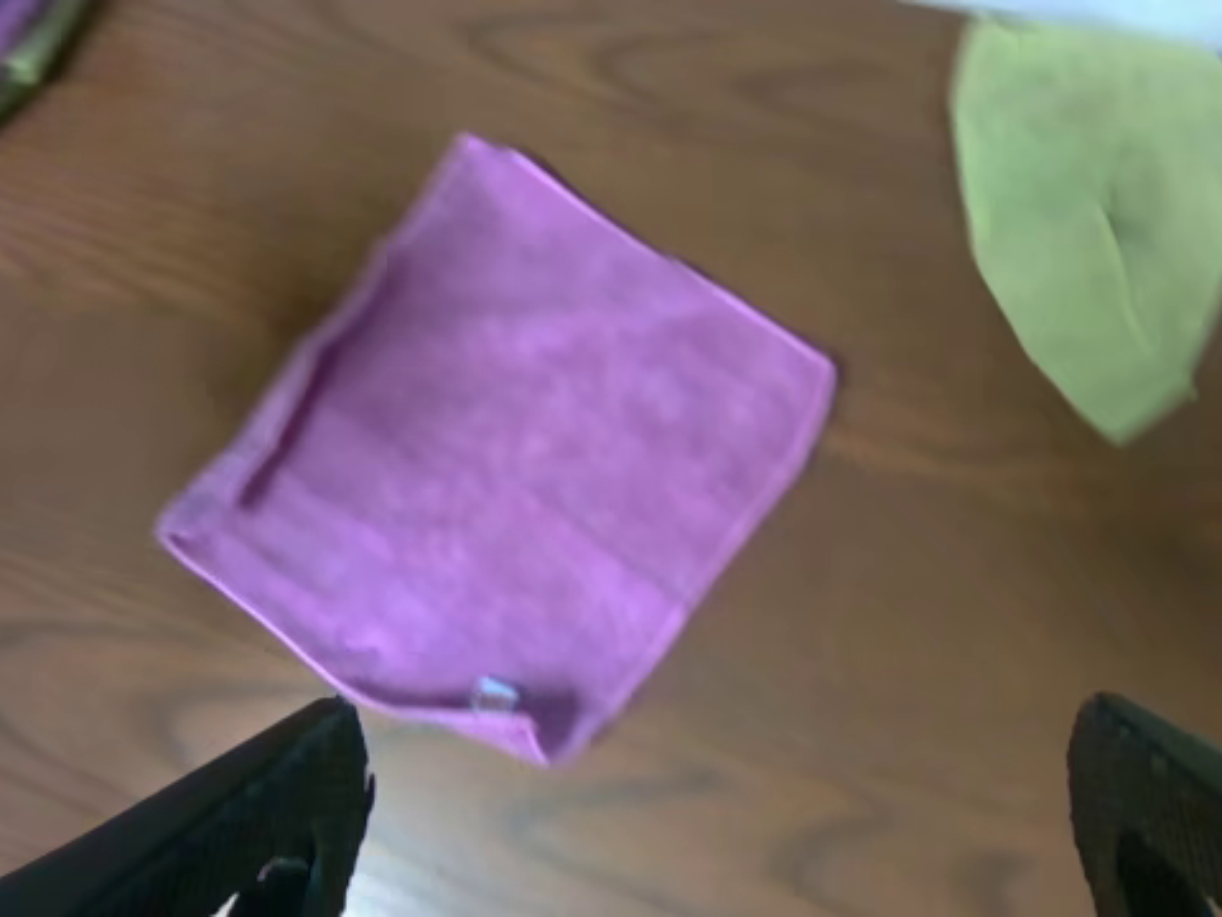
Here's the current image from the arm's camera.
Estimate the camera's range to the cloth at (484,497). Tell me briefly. The cloth at (484,497) sits 46.1 cm from the camera.
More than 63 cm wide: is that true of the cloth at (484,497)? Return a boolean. False
